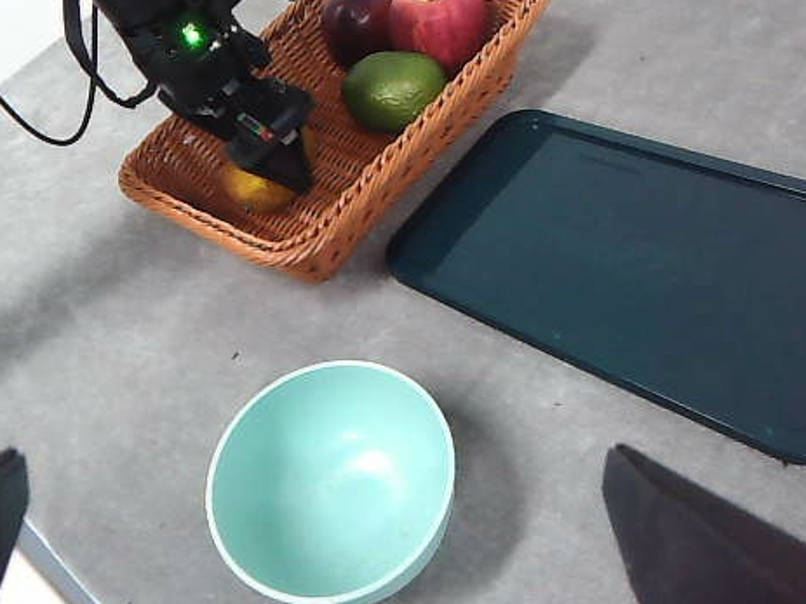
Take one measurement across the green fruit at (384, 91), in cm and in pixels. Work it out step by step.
Actual size ~ 6.3 cm
Endpoints: (355, 120), (422, 54)
Size in the image = sqrt((422 - 355)**2 + (120 - 54)**2) = 94 px
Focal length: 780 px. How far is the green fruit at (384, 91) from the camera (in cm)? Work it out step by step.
Depth = focal length * actual size / size in the image = 780 * 6.3 / 94 = 52.3 cm
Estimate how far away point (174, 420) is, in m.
0.477
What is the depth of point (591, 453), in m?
0.387
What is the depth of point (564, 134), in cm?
52.2
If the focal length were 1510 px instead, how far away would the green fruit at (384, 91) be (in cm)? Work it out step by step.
Depth = focal length * actual size / size in the image = 1510 * 6.3 / 94 = 101.2 cm
